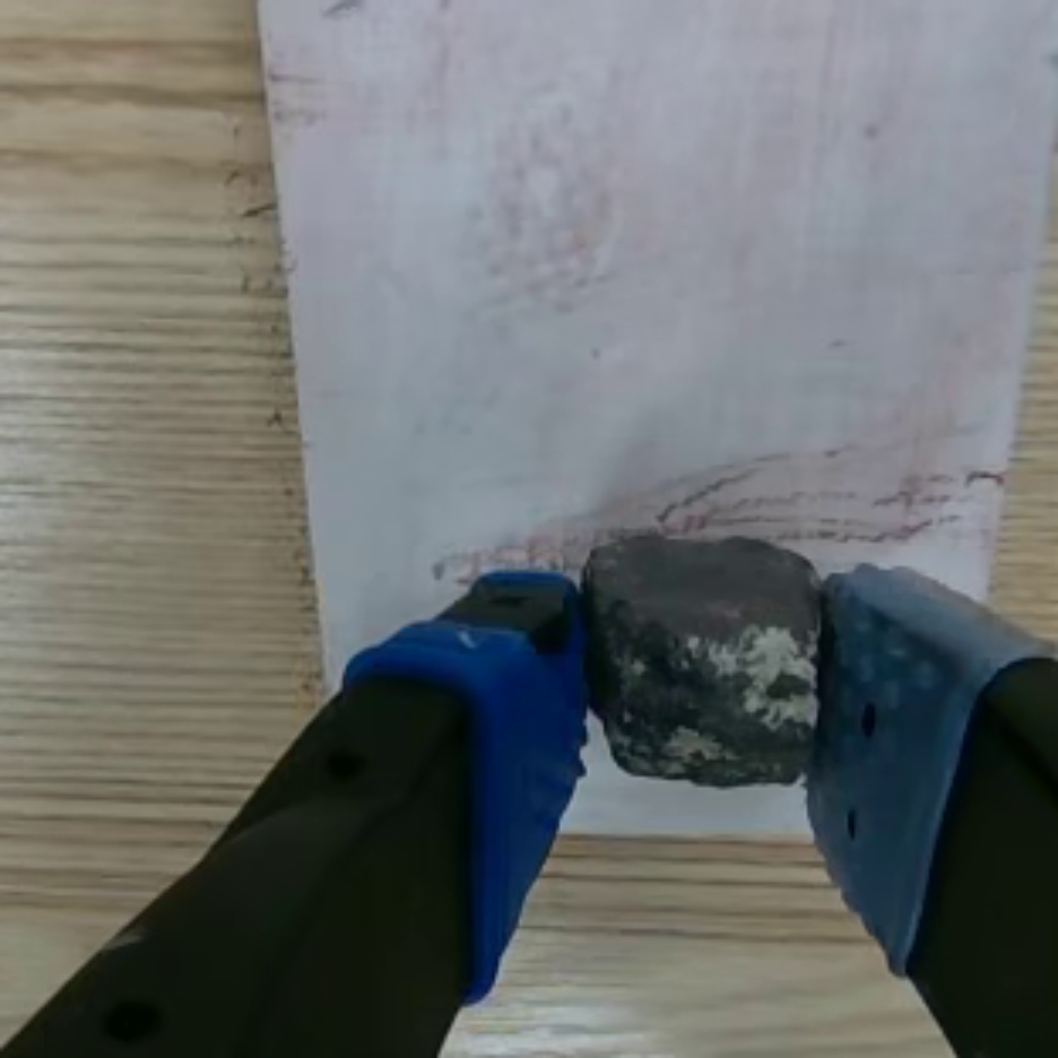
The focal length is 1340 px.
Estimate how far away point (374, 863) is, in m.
0.094
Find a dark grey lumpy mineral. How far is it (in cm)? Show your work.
Location: (703, 632)
Opposite edges: (591, 661), (815, 661)
Span in pixels = 815 − 591 = 224 px
Actual span ≈ 2.2 cm
Depth = focal length × actual span / span in pixels = 1340 × 2.2 / 224 = 13.2 cm
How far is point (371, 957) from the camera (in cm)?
9.5
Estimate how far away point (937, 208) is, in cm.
10.7
